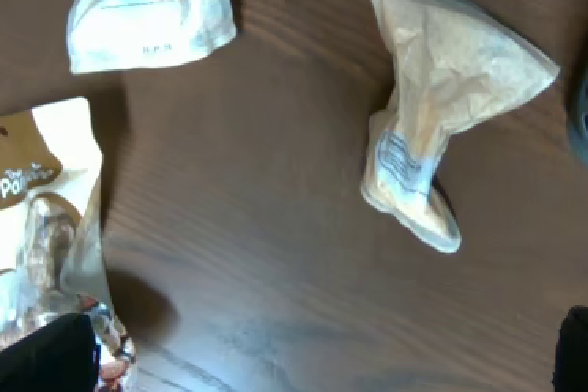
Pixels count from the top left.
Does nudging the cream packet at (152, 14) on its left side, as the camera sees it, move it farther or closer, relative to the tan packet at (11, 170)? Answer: farther
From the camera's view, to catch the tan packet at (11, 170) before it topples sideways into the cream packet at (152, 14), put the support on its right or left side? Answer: right
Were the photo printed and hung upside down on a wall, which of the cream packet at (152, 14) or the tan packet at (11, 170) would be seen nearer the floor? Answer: the cream packet
